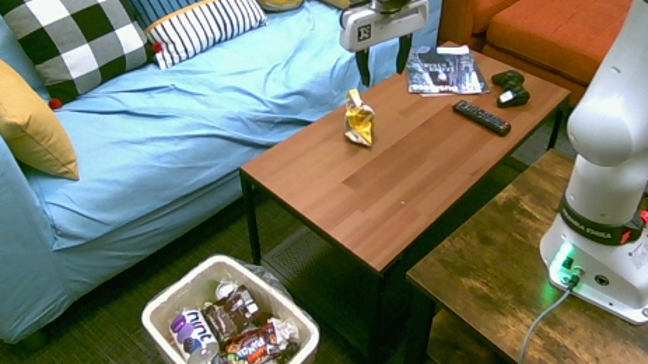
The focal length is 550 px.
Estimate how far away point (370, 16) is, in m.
1.051
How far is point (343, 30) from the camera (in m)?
1.055
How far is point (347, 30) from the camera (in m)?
1.044
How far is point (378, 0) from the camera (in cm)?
91.6
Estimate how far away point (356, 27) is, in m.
1.045
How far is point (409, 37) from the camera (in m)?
1.149
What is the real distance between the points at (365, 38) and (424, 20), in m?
0.147
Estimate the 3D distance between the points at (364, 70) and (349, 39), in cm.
10.0
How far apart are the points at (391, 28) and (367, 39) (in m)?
0.058
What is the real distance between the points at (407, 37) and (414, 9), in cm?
6.2
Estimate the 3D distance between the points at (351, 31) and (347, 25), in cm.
1.3
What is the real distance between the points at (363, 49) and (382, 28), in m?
0.056
